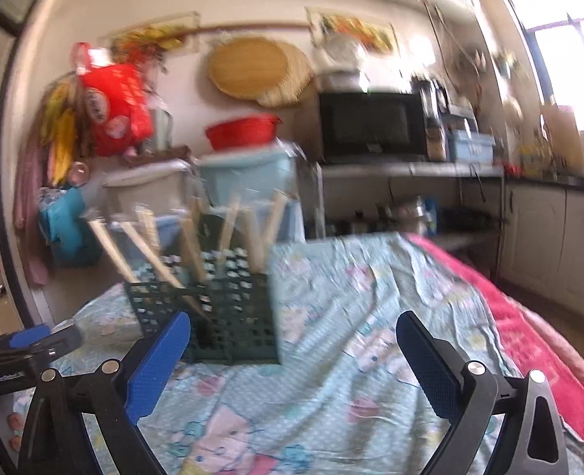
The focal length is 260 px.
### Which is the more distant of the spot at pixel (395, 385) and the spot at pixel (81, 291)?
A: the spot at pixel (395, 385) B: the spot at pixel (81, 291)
B: the spot at pixel (81, 291)

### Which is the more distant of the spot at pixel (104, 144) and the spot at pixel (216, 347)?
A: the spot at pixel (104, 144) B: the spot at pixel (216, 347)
A: the spot at pixel (104, 144)

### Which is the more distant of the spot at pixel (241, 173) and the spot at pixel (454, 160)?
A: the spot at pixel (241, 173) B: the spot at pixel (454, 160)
B: the spot at pixel (454, 160)

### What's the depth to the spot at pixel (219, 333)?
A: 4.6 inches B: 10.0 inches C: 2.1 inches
B: 10.0 inches

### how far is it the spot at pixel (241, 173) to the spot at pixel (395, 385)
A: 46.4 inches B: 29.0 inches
B: 29.0 inches

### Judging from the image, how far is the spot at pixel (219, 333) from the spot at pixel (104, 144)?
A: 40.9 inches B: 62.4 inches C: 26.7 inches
A: 40.9 inches

